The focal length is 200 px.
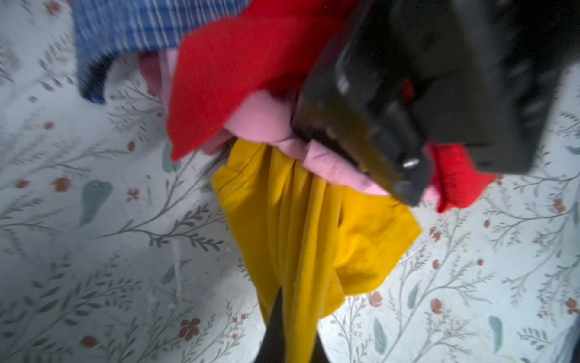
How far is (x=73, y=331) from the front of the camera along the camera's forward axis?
0.440ft

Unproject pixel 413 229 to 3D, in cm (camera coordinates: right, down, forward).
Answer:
(9.5, 3.5, 15.6)

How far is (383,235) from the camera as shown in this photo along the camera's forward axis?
0.15 m

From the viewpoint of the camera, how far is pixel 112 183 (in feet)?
0.51

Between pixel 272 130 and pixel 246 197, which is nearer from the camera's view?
pixel 272 130

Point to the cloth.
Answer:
[298, 220]

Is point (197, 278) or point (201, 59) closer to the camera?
point (201, 59)

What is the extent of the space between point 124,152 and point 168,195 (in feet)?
0.16

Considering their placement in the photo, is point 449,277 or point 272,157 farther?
point 449,277

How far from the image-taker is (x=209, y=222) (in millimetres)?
161

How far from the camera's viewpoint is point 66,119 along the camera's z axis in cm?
16.1

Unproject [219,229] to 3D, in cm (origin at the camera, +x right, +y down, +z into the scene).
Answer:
(-5.6, 3.6, 16.1)

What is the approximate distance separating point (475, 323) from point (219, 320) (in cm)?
21.6

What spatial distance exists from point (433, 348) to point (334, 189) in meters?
0.17

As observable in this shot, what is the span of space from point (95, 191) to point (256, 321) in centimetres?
15.2

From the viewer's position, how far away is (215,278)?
0.15m

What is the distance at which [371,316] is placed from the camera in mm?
165

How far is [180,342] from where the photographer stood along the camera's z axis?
0.465ft
